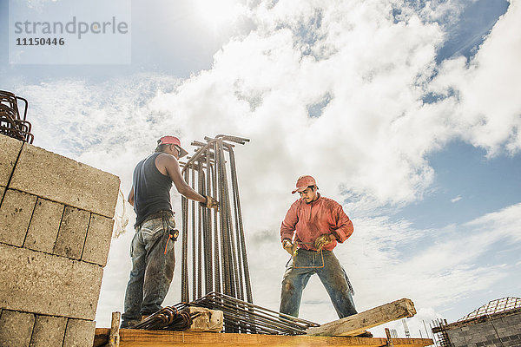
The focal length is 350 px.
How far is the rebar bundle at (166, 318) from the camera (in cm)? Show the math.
Edges: (132, 328), (199, 315)
Actual size ~ 41.6 cm
Apparent size = sqrt((199 - 132)**2 + (328 - 315)**2) = 68 px
Depth = focal length * actual size / apparent size = 350 * 41.6 / 68 = 214.1 cm
